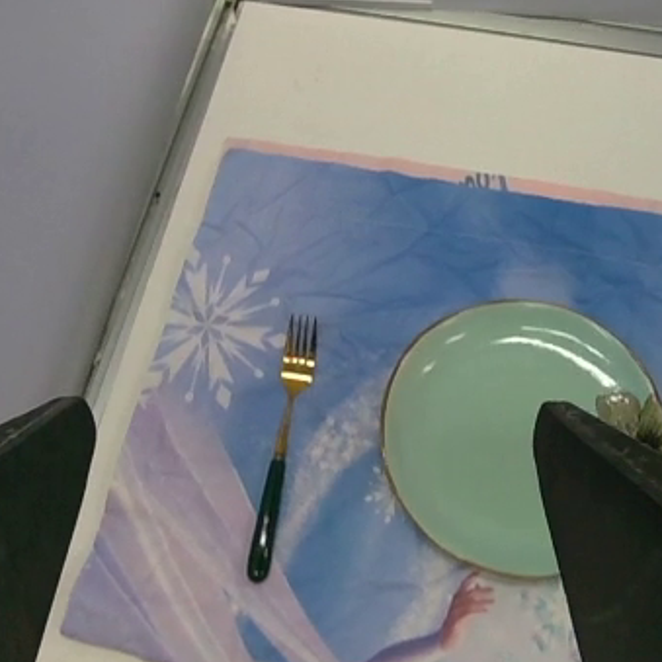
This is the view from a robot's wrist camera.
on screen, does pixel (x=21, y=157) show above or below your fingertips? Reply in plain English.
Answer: Pixel (x=21, y=157) appears above the fingertips in the photo.
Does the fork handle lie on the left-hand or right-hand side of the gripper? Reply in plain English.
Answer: I'd say left.
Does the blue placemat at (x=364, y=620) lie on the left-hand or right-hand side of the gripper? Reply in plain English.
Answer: I'd say right.
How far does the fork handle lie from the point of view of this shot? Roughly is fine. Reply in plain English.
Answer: Around 0.52 meters.
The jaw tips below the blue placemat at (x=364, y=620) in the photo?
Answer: No.
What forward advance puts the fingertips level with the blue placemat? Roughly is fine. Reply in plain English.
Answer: Approximately 0.08 meters.
